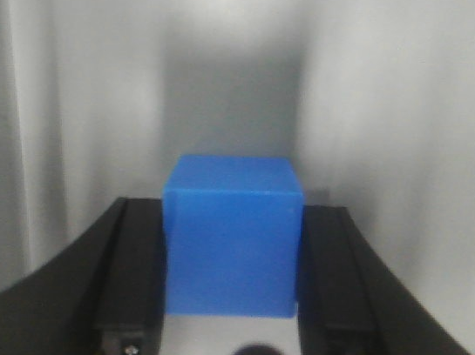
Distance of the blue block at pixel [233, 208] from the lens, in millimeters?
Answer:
108 millimeters
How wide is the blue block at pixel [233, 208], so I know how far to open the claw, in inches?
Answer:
1.3 inches
